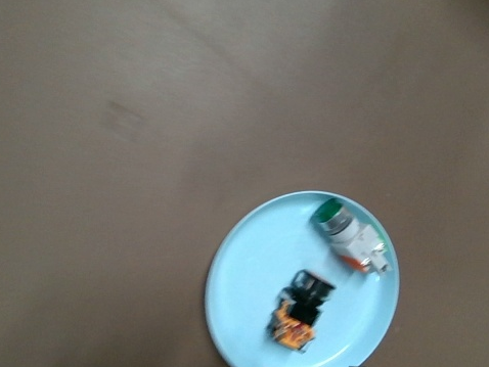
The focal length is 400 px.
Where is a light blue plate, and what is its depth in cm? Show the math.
Pixel: (276, 242)
Edge pixels: (229, 364), (374, 218)
Apparent size = √((374 - 229)² + (364 - 218)²) = 206 px
Actual size ≈ 18.5 cm
Depth = focal length × actual size / apparent size = 400 × 18.5 / 206 = 35.9 cm
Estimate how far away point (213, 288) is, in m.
0.343
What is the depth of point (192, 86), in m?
0.325
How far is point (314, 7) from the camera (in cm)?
34.6
